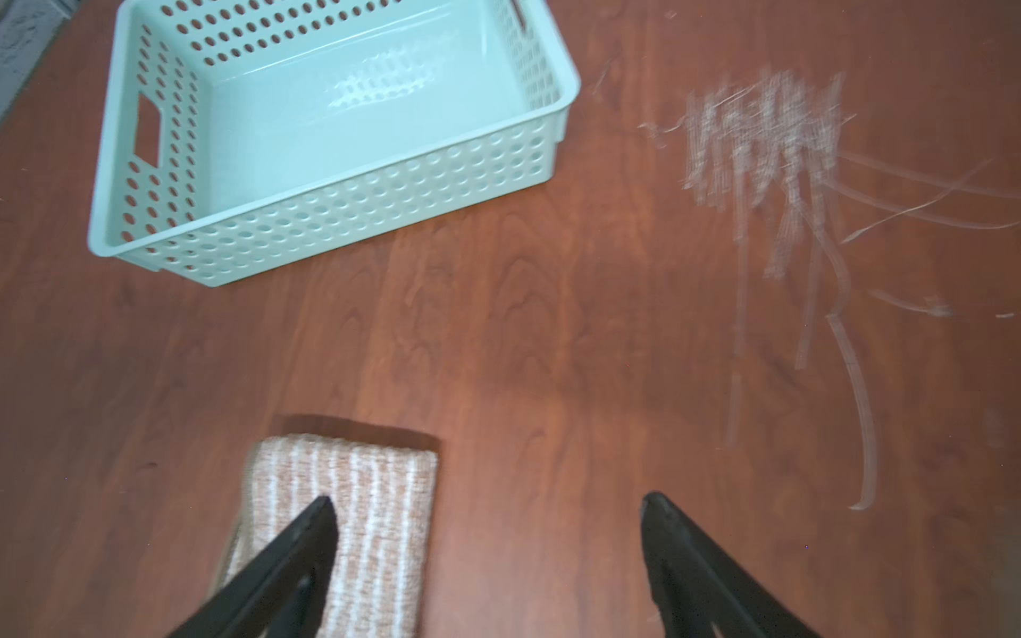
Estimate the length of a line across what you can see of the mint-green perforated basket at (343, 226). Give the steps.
True size ≈ 35.6 cm
Edge pixels: (100, 143), (558, 143)
Size in pixels = 558 - 100 = 458 px
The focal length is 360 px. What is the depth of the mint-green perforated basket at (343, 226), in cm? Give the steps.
Depth = focal length * true size / size in pixels = 360 * 35.6 / 458 = 28.0 cm
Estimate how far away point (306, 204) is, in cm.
24.4
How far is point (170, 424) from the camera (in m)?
0.291
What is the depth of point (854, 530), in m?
0.215
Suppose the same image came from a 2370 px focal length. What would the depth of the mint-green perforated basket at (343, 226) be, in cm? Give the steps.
Depth = focal length * true size / size in pixels = 2370 * 35.6 / 458 = 184.2 cm
